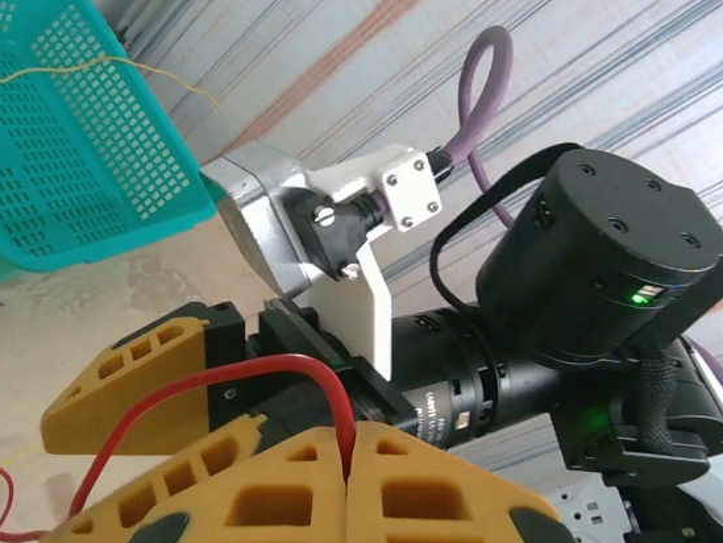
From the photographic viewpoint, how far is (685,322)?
19.1 centimetres

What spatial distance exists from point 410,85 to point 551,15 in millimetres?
187

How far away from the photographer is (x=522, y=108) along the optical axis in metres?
0.651

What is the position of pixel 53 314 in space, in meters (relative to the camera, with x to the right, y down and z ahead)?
(-0.296, 0.041, 0.478)

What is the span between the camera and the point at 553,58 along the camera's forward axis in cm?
62.2

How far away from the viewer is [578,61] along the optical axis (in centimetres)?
61.4

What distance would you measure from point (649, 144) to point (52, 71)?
27.30 inches

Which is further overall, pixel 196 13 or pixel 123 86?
pixel 196 13

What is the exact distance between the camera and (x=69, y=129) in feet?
1.943

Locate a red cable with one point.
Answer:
[281, 369]

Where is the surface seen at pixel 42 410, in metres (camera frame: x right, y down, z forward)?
(-0.276, 0.120, 0.432)

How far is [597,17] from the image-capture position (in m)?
0.595

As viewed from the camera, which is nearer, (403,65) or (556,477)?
(403,65)

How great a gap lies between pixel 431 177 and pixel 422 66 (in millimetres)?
580

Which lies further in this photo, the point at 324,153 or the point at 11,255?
the point at 324,153

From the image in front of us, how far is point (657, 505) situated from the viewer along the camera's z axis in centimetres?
40.3

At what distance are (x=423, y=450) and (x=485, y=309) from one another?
125mm

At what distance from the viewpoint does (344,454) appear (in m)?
0.080
